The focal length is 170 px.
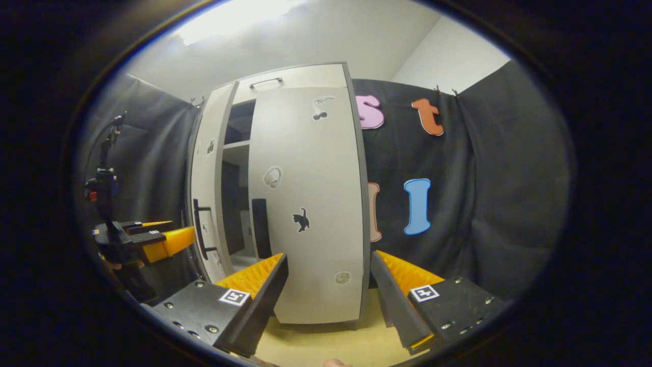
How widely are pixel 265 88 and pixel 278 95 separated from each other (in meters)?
0.089

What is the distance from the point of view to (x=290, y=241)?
0.343 metres

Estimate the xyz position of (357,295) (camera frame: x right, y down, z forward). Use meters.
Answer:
(0.081, 0.326, 0.338)

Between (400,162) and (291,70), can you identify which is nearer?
(291,70)

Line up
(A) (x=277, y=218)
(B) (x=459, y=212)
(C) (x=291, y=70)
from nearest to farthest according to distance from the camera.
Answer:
(A) (x=277, y=218) < (C) (x=291, y=70) < (B) (x=459, y=212)

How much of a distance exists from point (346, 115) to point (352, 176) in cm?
17.2

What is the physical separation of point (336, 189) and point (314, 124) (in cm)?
18.3

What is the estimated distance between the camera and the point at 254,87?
400 millimetres

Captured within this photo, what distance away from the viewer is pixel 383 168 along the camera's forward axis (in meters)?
0.670

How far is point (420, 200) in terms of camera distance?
657mm

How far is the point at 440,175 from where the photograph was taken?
0.636 m

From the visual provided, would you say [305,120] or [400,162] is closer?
[305,120]

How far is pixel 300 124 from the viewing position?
1.187 ft

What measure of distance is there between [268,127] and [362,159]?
0.243m

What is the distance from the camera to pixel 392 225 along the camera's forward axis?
683mm

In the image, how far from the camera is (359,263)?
341 mm

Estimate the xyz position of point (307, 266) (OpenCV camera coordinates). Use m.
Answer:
(-0.046, 0.212, 0.341)

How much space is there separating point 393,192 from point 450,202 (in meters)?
0.305

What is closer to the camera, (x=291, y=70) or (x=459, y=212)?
(x=291, y=70)

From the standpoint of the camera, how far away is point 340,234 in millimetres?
346

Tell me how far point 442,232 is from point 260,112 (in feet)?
3.020

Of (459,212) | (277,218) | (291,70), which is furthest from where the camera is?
(459,212)

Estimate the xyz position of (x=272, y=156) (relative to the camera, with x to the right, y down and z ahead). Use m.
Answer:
(-0.124, -0.081, 0.354)
